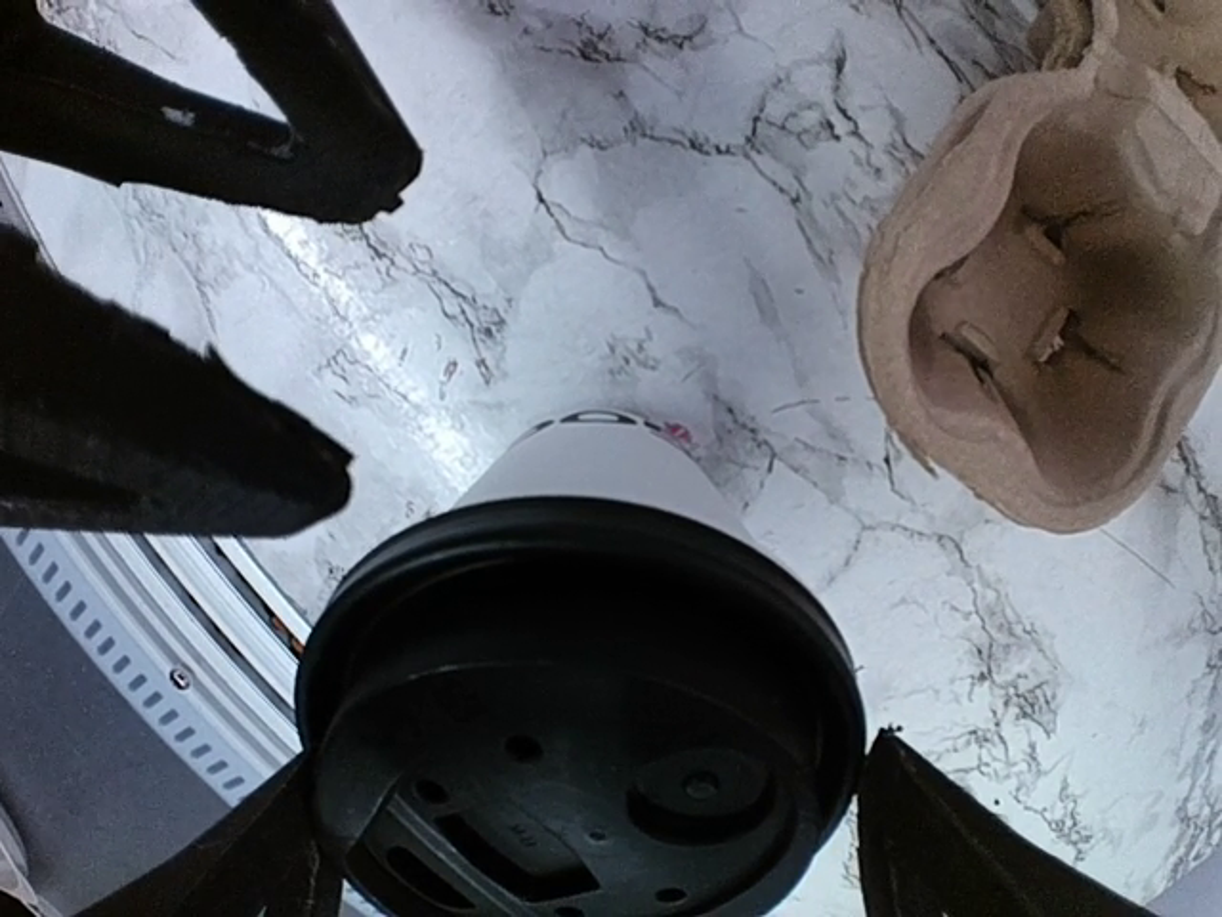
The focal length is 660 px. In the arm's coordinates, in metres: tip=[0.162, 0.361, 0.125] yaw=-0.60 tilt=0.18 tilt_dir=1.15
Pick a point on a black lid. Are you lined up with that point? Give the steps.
Black lid: pixel (575, 707)
Where the gripper would land: (603, 787)
Offset right in the image ≈ -0.002 m
Offset up in the image ≈ 0.030 m
Image right, in the arm's axes = (cos(yaw), sin(yaw)) = (cos(-0.60), sin(-0.60)) = (0.825, -0.565)
Image up, in the arm's axes = (-sin(yaw), cos(yaw)) = (0.565, 0.825)
Move = offset right × image right + offset up × image up = -0.002 × (0.825, -0.565) + 0.030 × (0.565, 0.825) = (0.015, 0.026) m
New position = tip + move = (0.162, 0.361) + (0.015, 0.026) = (0.177, 0.387) m
Length of the move = √(0.015² + 0.026²) = 0.030 m
Lined up (within 0.02 m)? 0.030 ≥ 0.02, so no
